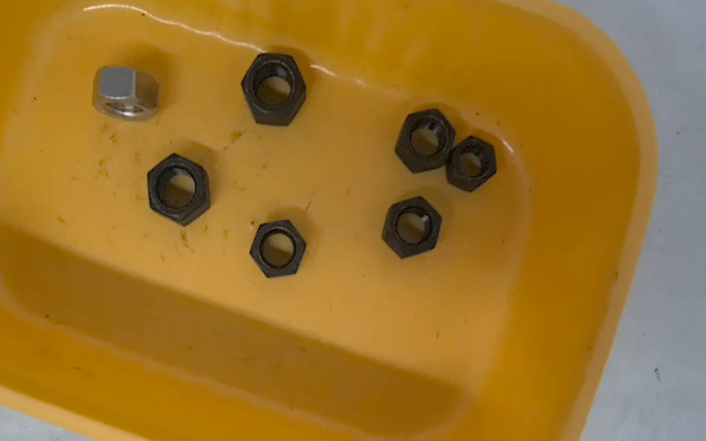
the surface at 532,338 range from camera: 220 millimetres
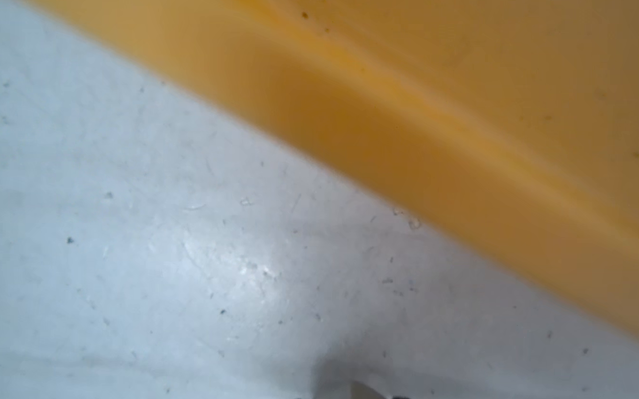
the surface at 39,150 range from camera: 99 millimetres
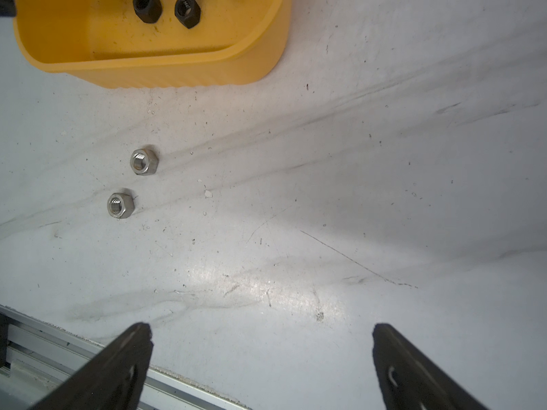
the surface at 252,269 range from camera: 215 millimetres
